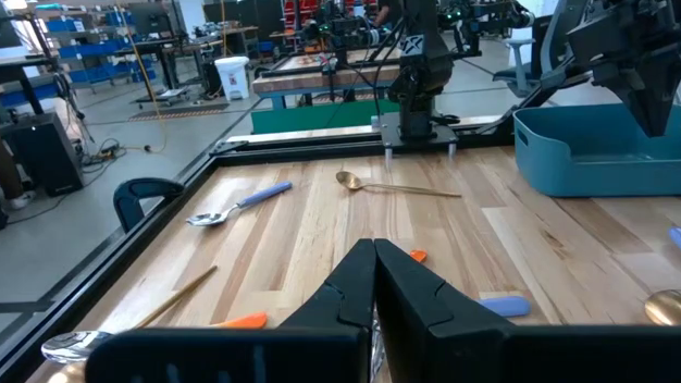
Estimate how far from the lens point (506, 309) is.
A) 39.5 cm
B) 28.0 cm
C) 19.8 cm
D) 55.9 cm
B
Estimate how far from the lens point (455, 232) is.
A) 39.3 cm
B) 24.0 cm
A
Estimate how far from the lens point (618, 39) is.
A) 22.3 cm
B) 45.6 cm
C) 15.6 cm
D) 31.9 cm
D
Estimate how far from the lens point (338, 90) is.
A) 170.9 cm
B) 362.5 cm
A
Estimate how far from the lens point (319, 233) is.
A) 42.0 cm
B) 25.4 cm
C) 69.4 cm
A
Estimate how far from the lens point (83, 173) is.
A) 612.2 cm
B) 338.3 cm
B
